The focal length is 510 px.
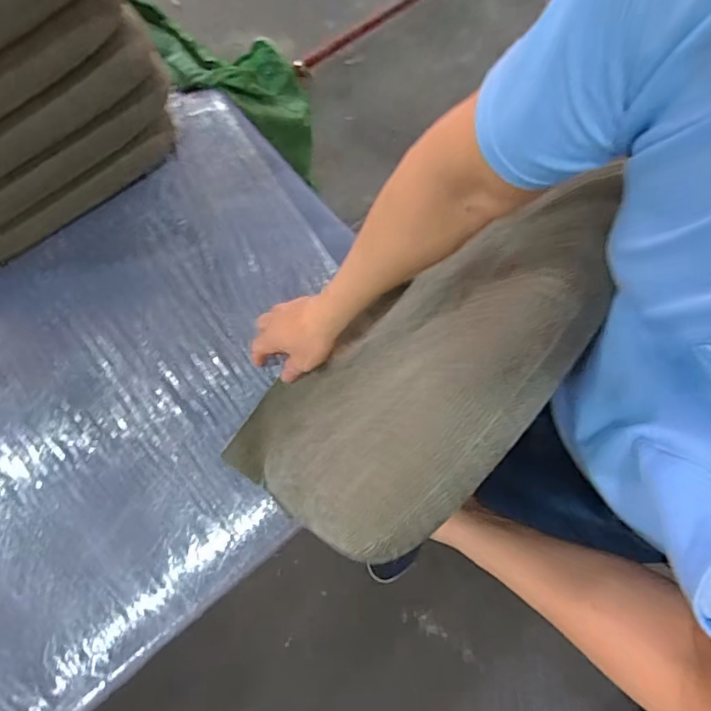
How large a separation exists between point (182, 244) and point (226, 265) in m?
0.07

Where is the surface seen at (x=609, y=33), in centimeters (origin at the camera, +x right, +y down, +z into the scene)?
(12.2, -15.5, 24.7)

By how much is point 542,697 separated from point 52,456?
1182 millimetres

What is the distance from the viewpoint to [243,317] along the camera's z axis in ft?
2.43

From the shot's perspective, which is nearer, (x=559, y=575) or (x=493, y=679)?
(x=559, y=575)

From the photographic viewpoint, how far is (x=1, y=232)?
711 millimetres

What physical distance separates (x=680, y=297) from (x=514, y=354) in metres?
0.10

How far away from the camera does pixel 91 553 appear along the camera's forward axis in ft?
2.13

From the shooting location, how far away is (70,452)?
68.2 cm

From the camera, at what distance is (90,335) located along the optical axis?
2.380ft

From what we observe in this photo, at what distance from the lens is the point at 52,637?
627 millimetres

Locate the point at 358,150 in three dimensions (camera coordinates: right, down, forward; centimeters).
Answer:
(0.9, -62.8, 157.3)

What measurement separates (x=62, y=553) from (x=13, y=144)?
0.51 meters

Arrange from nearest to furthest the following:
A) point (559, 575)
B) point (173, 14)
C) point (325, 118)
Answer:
1. point (559, 575)
2. point (325, 118)
3. point (173, 14)

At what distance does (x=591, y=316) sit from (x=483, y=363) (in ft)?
0.28

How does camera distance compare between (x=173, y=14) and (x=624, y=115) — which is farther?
(x=173, y=14)

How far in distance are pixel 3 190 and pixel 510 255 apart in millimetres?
646

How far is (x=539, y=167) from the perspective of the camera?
334mm

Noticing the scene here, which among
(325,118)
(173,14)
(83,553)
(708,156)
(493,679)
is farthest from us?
(173,14)

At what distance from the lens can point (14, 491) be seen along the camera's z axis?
0.67m

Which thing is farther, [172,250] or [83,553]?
[172,250]

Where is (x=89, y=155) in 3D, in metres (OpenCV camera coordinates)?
(-0.361, -0.271, 0.697)

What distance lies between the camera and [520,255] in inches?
16.24
